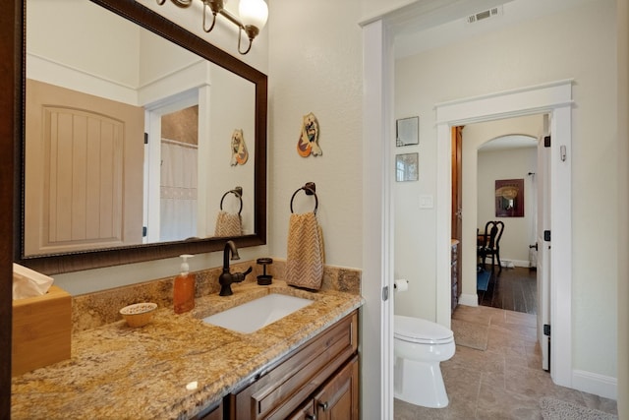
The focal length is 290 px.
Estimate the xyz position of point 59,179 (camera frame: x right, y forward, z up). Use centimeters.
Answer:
(-77, 87, 9)

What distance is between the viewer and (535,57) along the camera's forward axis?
2213 mm

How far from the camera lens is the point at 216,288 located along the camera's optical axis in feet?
4.28

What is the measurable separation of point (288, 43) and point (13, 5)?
1.36 metres

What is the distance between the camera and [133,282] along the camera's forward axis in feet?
3.38

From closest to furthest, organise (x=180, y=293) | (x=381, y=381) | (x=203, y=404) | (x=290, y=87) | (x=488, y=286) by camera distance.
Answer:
(x=203, y=404)
(x=180, y=293)
(x=381, y=381)
(x=290, y=87)
(x=488, y=286)

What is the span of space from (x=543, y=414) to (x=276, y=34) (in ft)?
8.94

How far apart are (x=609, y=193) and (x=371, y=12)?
6.53 feet

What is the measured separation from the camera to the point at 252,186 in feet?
4.96

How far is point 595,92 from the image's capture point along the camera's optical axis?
77.1 inches

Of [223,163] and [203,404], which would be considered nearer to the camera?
[203,404]

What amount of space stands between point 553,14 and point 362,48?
1899 mm

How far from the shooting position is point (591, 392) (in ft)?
6.40

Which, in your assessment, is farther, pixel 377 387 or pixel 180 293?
pixel 377 387

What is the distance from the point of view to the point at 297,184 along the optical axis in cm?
150

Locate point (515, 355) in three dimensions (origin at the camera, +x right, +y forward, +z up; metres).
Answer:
(1.70, 2.43, -1.23)

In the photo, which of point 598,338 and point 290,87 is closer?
point 290,87

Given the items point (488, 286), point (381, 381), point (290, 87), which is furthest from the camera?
point (488, 286)

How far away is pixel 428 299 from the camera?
2.67 meters

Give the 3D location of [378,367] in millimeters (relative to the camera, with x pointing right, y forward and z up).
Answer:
(281, 1253, -686)

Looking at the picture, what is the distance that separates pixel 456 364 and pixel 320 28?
8.39ft

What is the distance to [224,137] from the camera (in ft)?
4.59

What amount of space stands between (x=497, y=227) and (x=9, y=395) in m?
7.36
